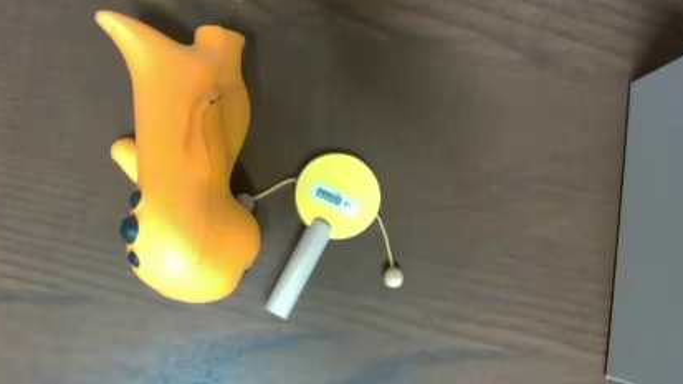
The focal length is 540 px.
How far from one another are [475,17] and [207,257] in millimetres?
226

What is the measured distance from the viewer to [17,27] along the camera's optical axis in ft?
1.03

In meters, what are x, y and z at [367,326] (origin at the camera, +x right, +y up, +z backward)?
(0.015, -0.080, -0.316)

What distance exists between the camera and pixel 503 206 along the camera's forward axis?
1.106 feet

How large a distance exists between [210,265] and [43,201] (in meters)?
0.12

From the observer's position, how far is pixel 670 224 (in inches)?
11.71

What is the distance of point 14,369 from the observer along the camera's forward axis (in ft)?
0.94

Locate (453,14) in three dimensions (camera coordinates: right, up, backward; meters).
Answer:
(0.069, 0.110, -0.350)

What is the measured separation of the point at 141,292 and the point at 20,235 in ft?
0.25

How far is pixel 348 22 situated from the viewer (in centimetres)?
34.0

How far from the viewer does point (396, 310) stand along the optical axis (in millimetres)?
319

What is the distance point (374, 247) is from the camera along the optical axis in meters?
0.32

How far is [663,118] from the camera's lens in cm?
31.9

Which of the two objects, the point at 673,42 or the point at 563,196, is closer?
the point at 563,196

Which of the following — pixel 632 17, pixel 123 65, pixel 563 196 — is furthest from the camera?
pixel 632 17

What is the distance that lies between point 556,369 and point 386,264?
0.402ft

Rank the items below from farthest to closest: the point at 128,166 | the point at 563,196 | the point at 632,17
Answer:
1. the point at 632,17
2. the point at 563,196
3. the point at 128,166

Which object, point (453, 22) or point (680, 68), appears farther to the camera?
point (453, 22)

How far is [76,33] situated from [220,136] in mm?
135

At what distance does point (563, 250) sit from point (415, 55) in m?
0.15

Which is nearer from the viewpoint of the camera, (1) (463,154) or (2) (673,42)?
(1) (463,154)

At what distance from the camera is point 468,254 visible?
33.0cm

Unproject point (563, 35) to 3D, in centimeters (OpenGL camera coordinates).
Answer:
(13.9, 9.8, -35.8)
